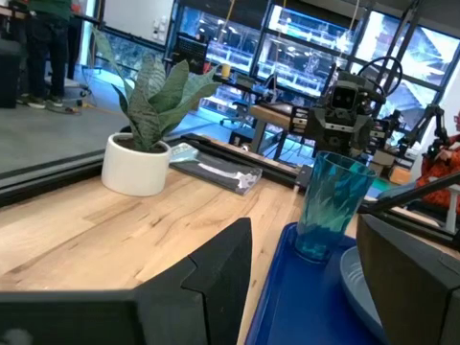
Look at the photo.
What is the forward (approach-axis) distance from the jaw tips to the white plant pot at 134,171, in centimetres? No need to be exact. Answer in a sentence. The gripper's remaining advance to be level with the white plant pot at 134,171 is 36 cm.
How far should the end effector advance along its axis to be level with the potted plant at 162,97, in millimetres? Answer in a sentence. Ignoring sideways offset, the potted plant at 162,97 is ahead of the fingertips along the approach axis by 381 mm.
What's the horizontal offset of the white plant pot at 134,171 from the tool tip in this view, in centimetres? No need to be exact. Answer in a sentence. To line the gripper up with the white plant pot at 134,171, it needs to move 23 cm to the left.
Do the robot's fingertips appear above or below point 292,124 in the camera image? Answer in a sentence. The robot's fingertips appear below point 292,124 in the camera image.
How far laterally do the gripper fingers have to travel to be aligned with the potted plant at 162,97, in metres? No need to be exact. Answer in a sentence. Measured left/right from the fingertips, the potted plant at 162,97 sits 0.18 m to the left.
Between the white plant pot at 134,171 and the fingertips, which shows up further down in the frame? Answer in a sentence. In the frame, the fingertips appear further down.
